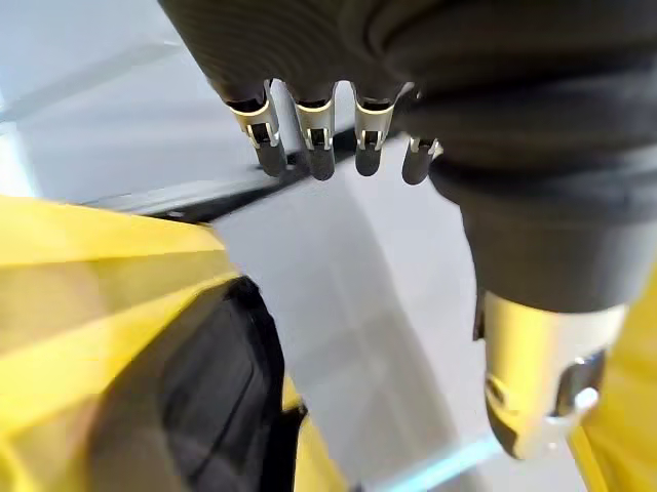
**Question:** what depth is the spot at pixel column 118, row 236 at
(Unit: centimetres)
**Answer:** The distance between the lens and the spot at pixel column 118, row 236 is 12.5 cm.

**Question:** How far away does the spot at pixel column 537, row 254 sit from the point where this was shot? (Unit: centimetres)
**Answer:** The image puts the spot at pixel column 537, row 254 at a depth of 6.1 cm.

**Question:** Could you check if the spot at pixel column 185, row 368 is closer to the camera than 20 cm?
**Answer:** yes

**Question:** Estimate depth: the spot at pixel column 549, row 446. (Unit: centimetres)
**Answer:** The distance from the camera to the spot at pixel column 549, row 446 is 8.5 cm.

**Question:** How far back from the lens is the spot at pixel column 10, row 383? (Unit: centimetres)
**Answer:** The spot at pixel column 10, row 383 lies at roughly 7.6 cm from the camera.

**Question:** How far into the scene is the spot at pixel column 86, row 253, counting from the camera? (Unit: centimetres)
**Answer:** The camera sees the spot at pixel column 86, row 253 at a depth of 10.9 cm.

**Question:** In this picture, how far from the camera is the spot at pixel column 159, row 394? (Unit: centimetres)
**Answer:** The spot at pixel column 159, row 394 has a depth from the camera of 10.4 cm.

